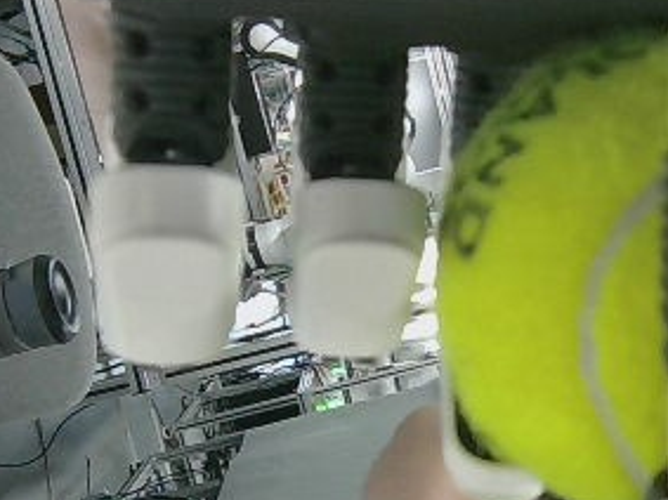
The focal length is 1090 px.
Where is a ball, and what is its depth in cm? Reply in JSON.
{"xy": [553, 277], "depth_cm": 11.2}
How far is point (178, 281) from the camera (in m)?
0.146
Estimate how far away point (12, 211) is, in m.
1.492
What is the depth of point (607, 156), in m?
0.107
